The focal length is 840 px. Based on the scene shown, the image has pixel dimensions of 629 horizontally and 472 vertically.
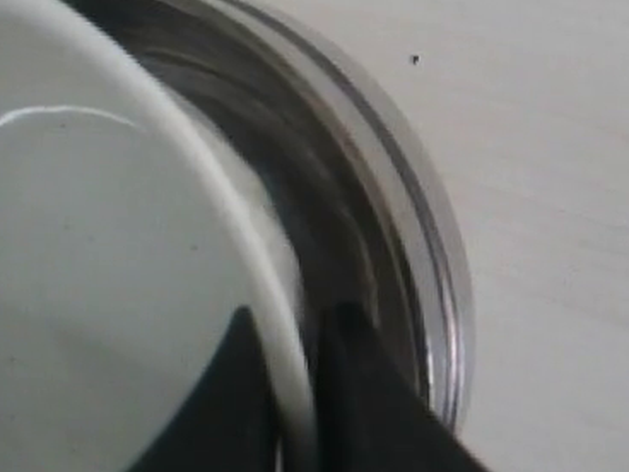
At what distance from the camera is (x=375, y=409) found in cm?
9.0

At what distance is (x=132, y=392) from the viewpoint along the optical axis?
0.16 metres

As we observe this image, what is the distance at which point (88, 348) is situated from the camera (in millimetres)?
158

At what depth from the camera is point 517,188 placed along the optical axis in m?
0.20

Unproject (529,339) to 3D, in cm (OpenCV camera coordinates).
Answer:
(5.2, 2.5, 21.0)

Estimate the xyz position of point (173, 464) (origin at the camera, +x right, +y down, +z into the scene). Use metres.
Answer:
(-0.013, 0.021, 0.080)

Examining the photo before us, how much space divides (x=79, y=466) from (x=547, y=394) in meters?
0.11

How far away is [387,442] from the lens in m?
0.08

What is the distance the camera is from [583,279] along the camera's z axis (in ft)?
0.67

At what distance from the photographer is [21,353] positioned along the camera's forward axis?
0.16 metres

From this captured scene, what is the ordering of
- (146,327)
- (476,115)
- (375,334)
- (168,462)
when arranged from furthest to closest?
(476,115), (146,327), (375,334), (168,462)

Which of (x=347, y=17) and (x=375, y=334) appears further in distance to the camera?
(x=347, y=17)

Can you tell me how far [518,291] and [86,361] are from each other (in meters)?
0.10

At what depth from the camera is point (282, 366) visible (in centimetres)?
10.0

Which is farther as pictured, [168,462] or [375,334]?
[375,334]

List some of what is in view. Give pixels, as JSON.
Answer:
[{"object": "steel bowls", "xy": [399, 195]}]

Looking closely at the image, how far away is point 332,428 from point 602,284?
0.426ft
